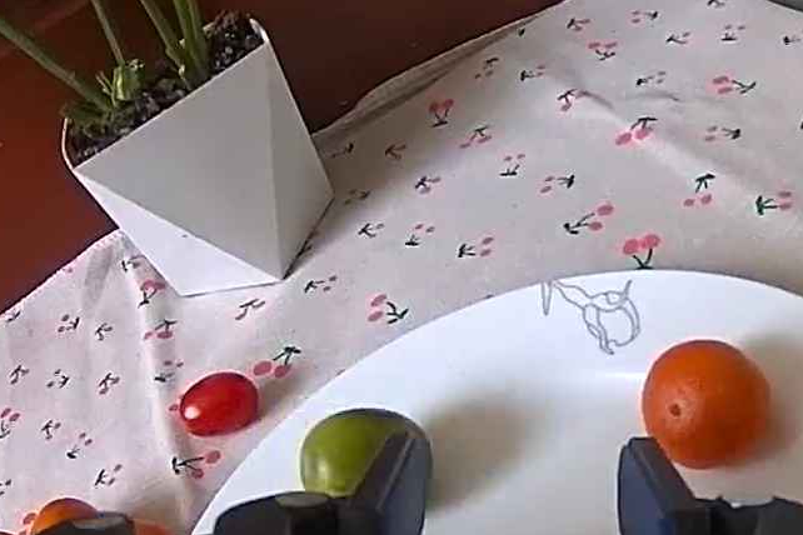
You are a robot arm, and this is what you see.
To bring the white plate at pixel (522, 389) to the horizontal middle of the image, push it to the left.
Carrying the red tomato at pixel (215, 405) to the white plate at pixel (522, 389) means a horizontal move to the right in the frame.
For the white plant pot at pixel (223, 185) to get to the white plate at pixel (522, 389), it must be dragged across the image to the right.
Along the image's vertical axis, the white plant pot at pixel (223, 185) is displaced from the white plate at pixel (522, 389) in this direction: up.
